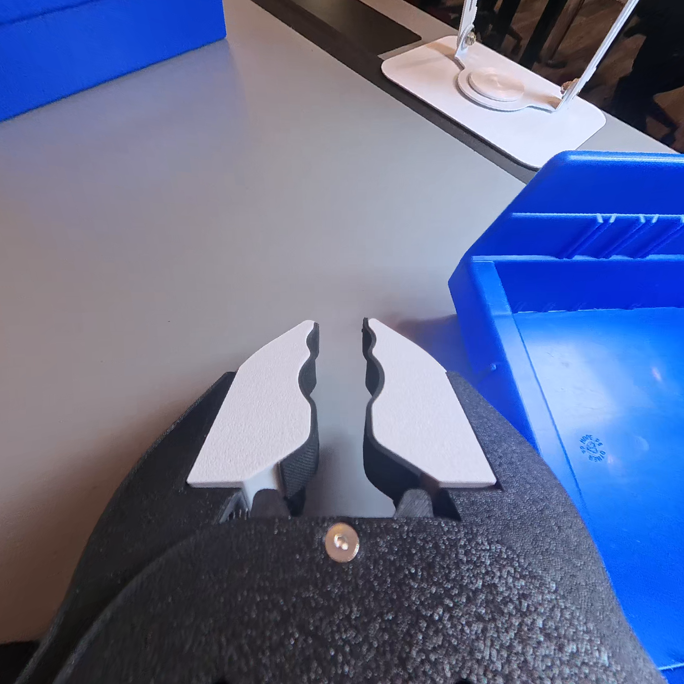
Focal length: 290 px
Prompt: Camera-to-grey table located at (222,222) range?
a) 34.7 cm
b) 21.6 cm
Response: b

Prompt: In this picture, how far from the camera is the point at (164,55)?
a) 9.6 cm
b) 20.2 cm
c) 13.9 cm
d) 29.4 cm
Response: d

Prompt: Do you think the point at (381,385) or the blue bin located at (592,370) is closer to the camera?
a) the blue bin located at (592,370)
b) the point at (381,385)
Response: b

Prompt: Which one is closer to the lens, the point at (95,8) or the point at (154,238), in this image?
a) the point at (95,8)
b) the point at (154,238)
Response: b

Prompt: How far from the blue bin located at (592,370) is the grey table located at (222,222)?
a) 27.8 cm
b) 14.3 cm
Response: a

Prompt: Any idea how far the point at (126,266) is from the point at (681,571)?
a) 36.1 cm
b) 66.3 cm
Response: a

Prompt: What is the depth value of the point at (255,451)?
a) 15.0 cm
b) 6.9 cm
c) 3.2 cm
d) 32.6 cm
Response: b

